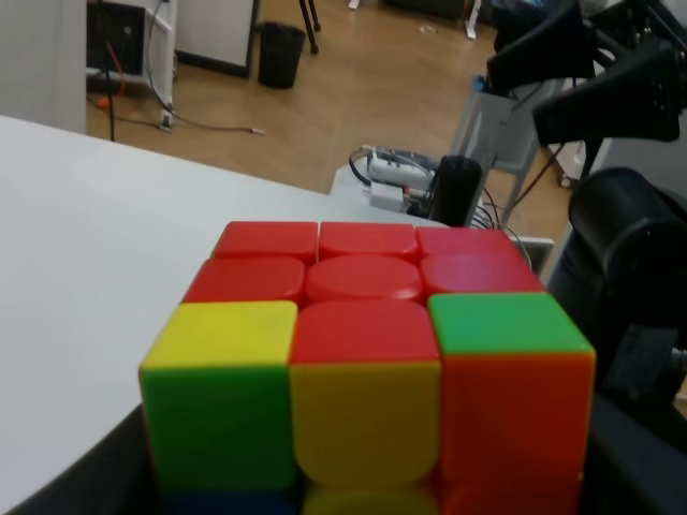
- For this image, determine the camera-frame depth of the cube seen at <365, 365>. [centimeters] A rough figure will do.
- Roughly 8 cm from the viewpoint.
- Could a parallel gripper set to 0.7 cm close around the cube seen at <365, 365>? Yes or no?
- no
